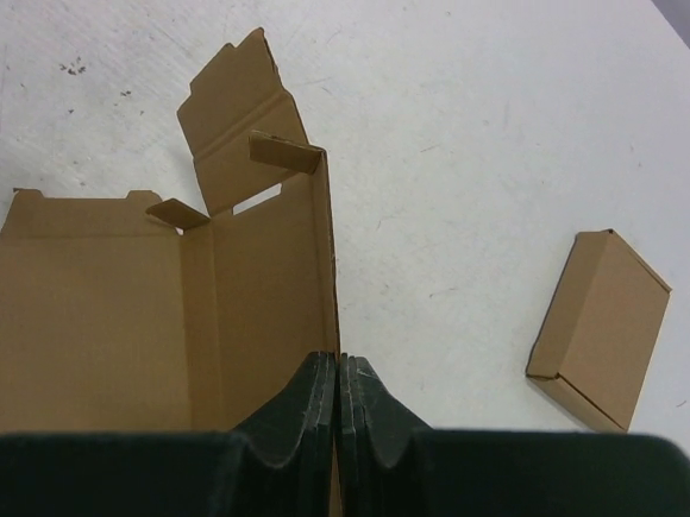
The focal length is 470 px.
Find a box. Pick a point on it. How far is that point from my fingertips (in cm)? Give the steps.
Where the fingertips would meet: pixel (328, 342), depth ~ 14.9 cm
Box: pixel (595, 344), depth ~ 32.7 cm
Forward = object depth - fingertip depth = 32.7 - 14.9 = 17.8 cm
Right of the fingertips ~ 18.4 cm
Down from the fingertips ~ 2.4 cm
Distance = sqrt(forward**2 + right**2 + down**2) = sqrt(17.8**2 + 18.4**2 + 2.4**2) = 25.7 cm
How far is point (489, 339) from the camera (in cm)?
32.4
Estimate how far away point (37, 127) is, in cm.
22.3
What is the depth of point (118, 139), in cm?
23.8
